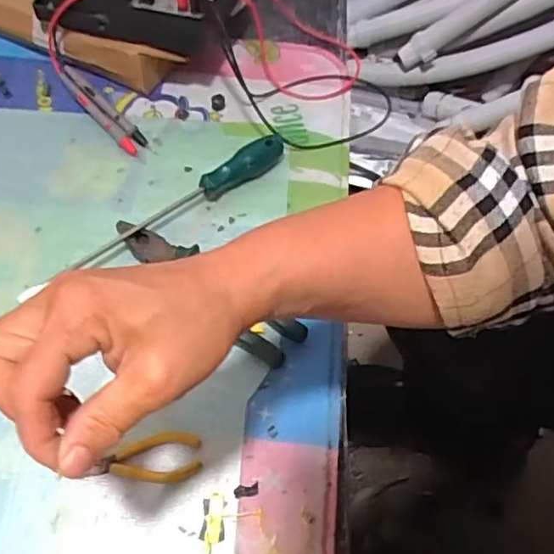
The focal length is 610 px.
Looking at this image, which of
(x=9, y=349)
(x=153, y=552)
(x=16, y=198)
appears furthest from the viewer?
(x=16, y=198)

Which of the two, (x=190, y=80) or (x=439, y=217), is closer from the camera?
(x=439, y=217)

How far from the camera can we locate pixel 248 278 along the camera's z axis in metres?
0.284

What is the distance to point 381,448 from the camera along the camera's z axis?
0.763 meters

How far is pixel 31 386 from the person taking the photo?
0.789ft

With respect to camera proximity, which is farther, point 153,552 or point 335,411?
point 335,411

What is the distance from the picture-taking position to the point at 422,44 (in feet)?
2.757

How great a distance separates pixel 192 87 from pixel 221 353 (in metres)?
0.477

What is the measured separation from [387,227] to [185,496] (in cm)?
26.1

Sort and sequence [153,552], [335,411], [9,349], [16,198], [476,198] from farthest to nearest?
[16,198] > [335,411] > [153,552] > [476,198] > [9,349]

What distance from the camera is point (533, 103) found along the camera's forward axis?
32.3cm

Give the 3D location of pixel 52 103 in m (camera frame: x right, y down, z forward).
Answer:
(-0.239, -0.183, 0.643)

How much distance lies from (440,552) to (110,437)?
1.900ft

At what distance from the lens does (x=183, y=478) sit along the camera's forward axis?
0.447 m

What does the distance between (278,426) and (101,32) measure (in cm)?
43.1

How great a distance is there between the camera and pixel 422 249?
12.18 inches

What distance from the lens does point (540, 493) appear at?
74.5 cm

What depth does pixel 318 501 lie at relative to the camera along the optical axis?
1.468ft

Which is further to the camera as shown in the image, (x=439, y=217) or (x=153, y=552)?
(x=153, y=552)

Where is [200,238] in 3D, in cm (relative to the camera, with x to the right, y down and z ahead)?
(-7.2, -3.4, 56.1)

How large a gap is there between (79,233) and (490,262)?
1.276 feet

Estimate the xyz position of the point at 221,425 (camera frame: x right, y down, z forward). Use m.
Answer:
(-0.045, 0.119, 0.469)

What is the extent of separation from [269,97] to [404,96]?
310 millimetres
